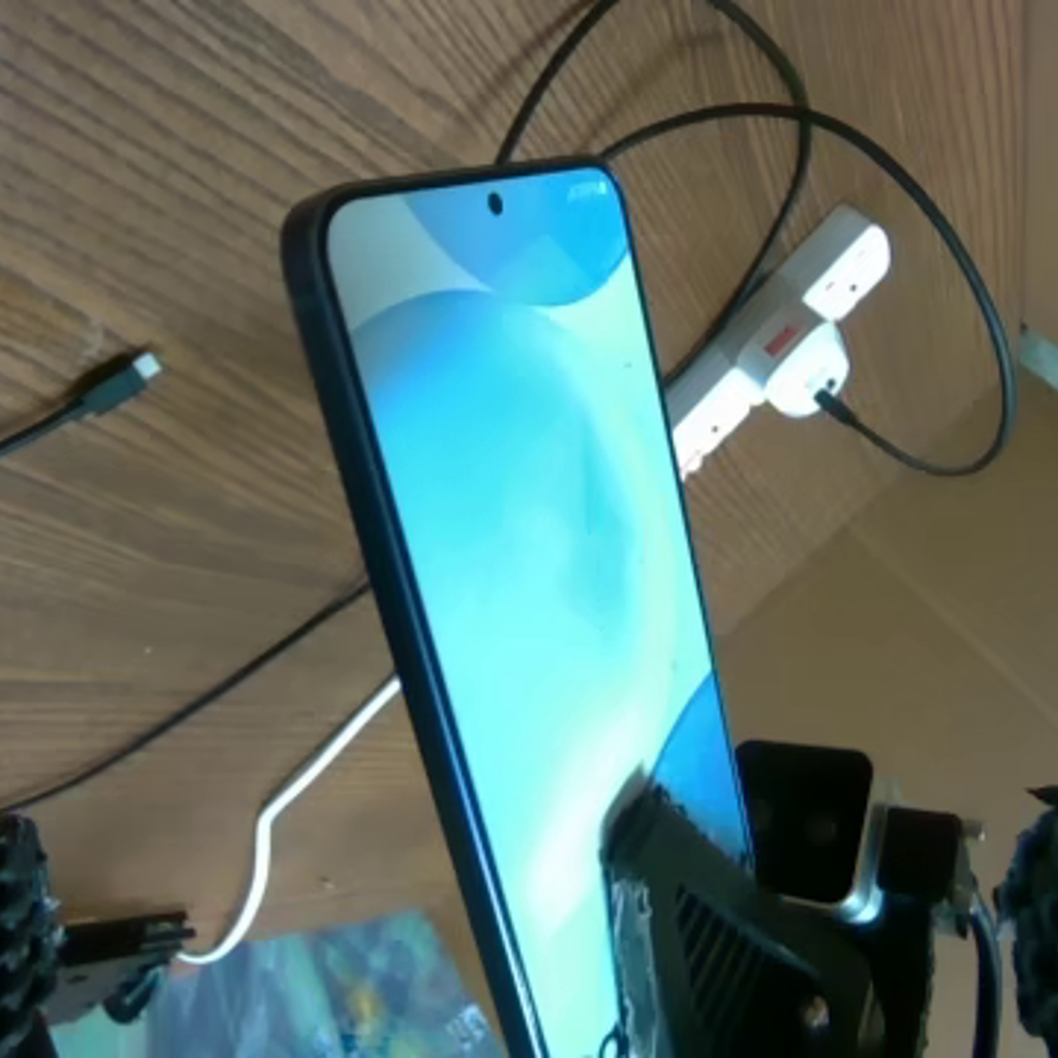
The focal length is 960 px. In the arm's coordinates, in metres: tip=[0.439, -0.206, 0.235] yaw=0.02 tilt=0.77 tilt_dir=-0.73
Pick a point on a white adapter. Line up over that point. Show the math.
White adapter: at (774, 357)
Where the gripper would land: left of the picture
Error right in the picture ≈ 0.307 m
Error up in the picture ≈ -0.252 m
Picture right, in the arm's axes = (cos(yaw), sin(yaw)) = (cos(0.02), sin(0.02)) = (1.000, 0.020)
Picture up, in the arm's axes = (-sin(yaw), cos(yaw)) = (-0.020, 1.000)
Move = error right * picture right + error up * picture up = 0.307 * (1.000, 0.020) + (-0.252) * (-0.020, 1.000) = (0.312, -0.246) m
Target = tip + move = (0.439, -0.206) + (0.312, -0.246) = (0.751, -0.452) m
Length of the move = sqrt(0.312^2 + (-0.246)^2) = 0.397 m
Already lined up (within 0.02 m)? 0.397 >= 0.02, so no
